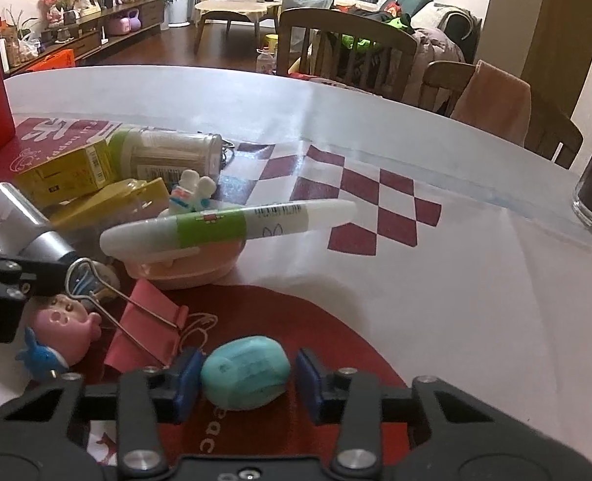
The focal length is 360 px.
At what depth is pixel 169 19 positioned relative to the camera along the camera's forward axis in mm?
3729

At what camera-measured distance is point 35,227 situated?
0.16 m

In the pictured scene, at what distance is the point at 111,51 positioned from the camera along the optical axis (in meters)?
2.89

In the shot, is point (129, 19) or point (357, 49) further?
point (129, 19)

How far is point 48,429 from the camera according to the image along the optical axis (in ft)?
0.17

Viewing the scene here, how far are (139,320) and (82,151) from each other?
0.396ft

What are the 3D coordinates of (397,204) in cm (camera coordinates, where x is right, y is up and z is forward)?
(8.1, 2.9, 28.5)

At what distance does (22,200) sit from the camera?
6.44 inches

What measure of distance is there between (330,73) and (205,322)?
1681 millimetres

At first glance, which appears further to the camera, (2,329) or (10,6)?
(10,6)

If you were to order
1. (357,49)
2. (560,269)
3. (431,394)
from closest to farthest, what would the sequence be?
(431,394)
(560,269)
(357,49)

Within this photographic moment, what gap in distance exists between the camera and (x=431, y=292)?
0.725 feet

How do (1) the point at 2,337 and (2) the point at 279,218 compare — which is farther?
(2) the point at 279,218

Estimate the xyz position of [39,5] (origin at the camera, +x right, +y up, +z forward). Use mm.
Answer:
(-1952, 1984, 1936)

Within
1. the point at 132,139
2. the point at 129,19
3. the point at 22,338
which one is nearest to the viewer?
the point at 22,338

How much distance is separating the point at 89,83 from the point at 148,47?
11.004 ft

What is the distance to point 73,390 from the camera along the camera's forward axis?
7.3 centimetres

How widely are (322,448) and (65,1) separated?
3.52m

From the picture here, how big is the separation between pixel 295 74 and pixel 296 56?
4.198 feet

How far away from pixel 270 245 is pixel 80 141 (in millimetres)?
235

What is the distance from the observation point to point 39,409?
65 mm

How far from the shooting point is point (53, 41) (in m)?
2.14

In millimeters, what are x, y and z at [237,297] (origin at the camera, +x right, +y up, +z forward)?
(-31, -30, 192)
